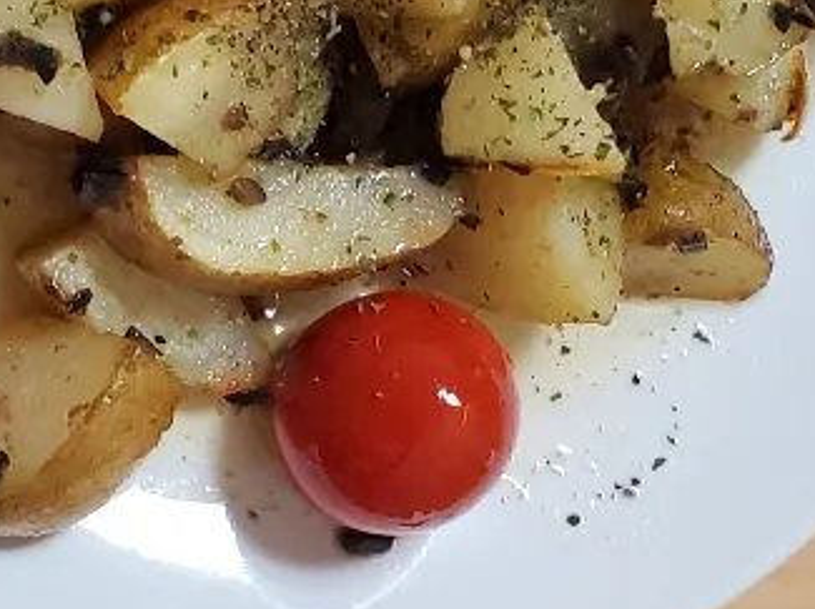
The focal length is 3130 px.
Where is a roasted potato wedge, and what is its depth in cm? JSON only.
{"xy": [272, 221], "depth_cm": 41.3}
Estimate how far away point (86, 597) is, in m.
0.413
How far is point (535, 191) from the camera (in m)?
0.422
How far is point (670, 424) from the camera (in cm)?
44.4
